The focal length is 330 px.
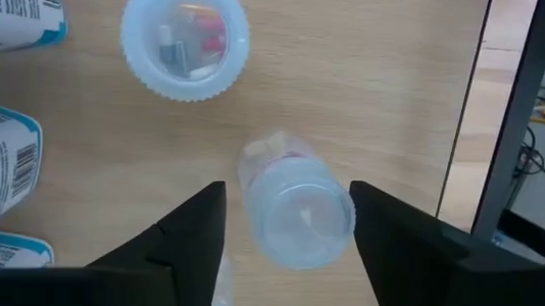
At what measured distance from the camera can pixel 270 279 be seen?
0.177 m

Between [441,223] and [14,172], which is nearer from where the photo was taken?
[441,223]

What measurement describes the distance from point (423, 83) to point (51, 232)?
0.616 ft

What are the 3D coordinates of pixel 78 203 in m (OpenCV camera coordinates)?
(-0.089, 0.023, 0.149)

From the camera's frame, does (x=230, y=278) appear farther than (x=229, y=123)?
Yes

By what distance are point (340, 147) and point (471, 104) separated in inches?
2.75

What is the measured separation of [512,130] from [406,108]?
0.043m

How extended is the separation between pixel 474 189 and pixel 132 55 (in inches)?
7.09

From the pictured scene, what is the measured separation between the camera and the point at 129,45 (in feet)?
0.254

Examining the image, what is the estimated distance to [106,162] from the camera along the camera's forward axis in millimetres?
146

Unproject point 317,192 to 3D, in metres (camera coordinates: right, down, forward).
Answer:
(0.013, 0.011, 0.095)

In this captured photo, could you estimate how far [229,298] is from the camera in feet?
0.559

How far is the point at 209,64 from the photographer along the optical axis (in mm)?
86

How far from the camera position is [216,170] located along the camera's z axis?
156 mm

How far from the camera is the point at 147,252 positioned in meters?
0.062

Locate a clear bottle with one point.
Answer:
(297, 211)

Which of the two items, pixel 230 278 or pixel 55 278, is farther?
pixel 230 278

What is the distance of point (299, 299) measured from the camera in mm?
183
